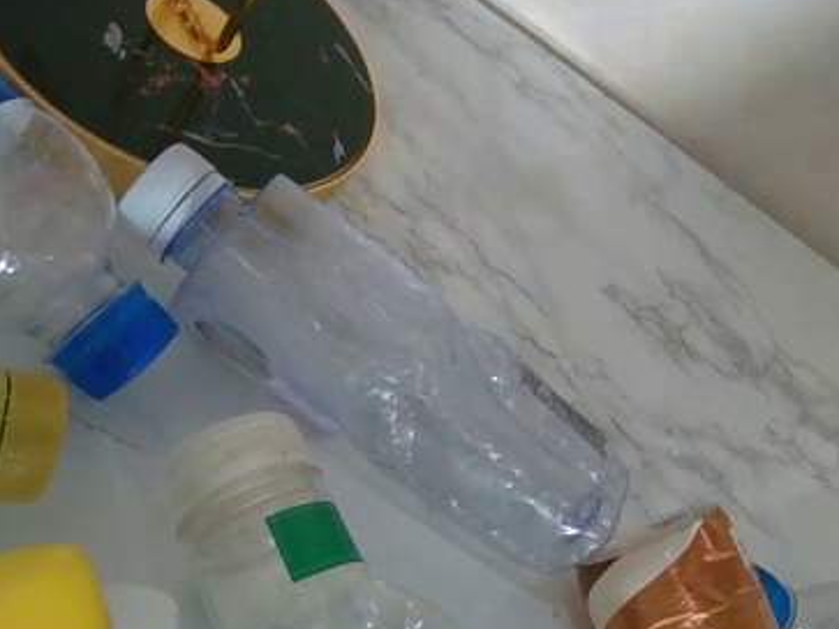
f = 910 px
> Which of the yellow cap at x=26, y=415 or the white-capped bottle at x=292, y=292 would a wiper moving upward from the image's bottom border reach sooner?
the yellow cap
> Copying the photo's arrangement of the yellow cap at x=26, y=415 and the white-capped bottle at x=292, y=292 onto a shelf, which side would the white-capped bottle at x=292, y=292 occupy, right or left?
right
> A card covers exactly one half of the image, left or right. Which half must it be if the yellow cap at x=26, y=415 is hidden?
left
